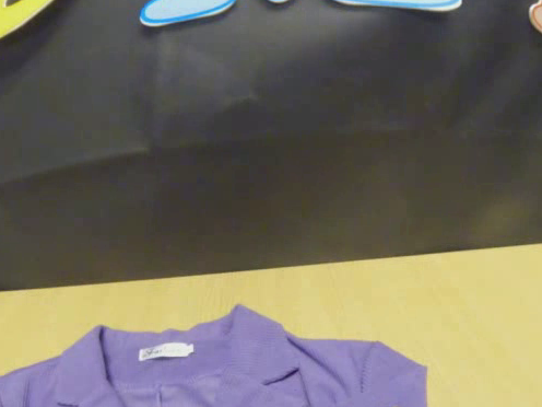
Is the desk at [513, 348] nearer the camera than the spot at [378, 68], or is it the reverse? the desk at [513, 348]
Distance of the desk at [513, 348] relative to the spot at [531, 379] in millimeters? 47 mm
Can you estimate how far the spot at [226, 265] is from the spot at [342, 289] in millimeters? 179 mm
From the camera, how far is the spot at [226, 265] in millimeters? 490 mm
Out of the spot at [188, 376] and the spot at [466, 200], which is closer in? the spot at [188, 376]
the camera and the spot at [489, 300] more than 200 mm apart? Write 1 for yes and 0 for no. 1
